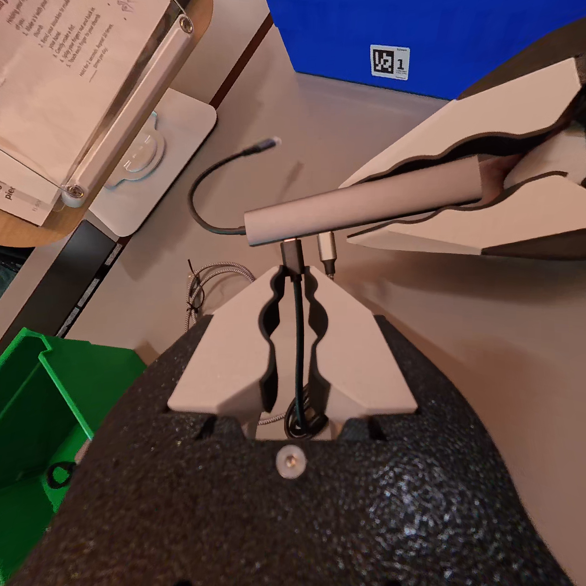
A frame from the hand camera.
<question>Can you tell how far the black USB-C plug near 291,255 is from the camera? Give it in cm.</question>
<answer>14.2 centimetres</answer>
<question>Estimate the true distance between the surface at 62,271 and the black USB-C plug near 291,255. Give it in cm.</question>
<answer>41.2 centimetres</answer>
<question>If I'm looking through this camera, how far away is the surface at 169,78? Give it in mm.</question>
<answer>247 millimetres</answer>
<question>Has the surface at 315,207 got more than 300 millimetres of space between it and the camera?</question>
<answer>No</answer>
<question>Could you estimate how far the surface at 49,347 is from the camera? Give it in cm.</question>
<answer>20.6 centimetres</answer>
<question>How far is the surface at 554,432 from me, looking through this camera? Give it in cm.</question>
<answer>17.1 centimetres</answer>
